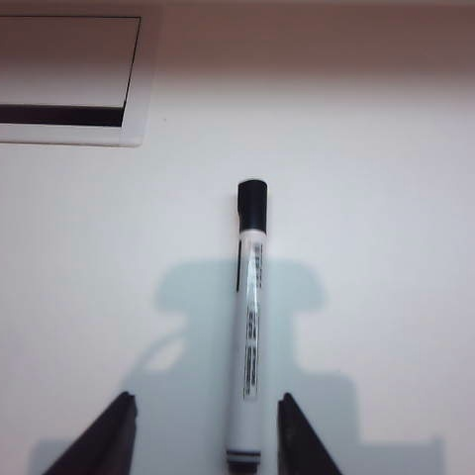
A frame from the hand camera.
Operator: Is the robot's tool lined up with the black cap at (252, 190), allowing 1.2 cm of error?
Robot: No
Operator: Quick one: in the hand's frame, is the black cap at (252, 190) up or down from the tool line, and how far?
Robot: 2.8 cm down
